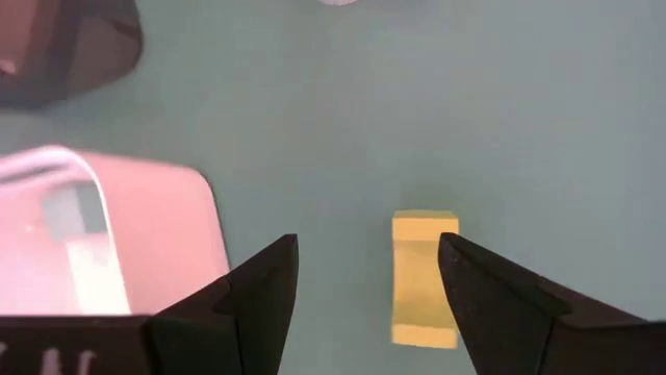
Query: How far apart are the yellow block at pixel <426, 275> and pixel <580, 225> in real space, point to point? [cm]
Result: Approx. 7.8 centimeters
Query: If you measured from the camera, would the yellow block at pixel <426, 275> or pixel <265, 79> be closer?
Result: The yellow block at pixel <426, 275>
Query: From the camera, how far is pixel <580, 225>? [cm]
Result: Approx. 16.0 centimeters
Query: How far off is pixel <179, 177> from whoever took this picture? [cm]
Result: Approx. 18.3 centimeters
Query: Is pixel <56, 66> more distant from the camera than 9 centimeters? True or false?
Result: True
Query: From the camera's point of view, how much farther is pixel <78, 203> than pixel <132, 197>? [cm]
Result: Approx. 8.4 centimeters
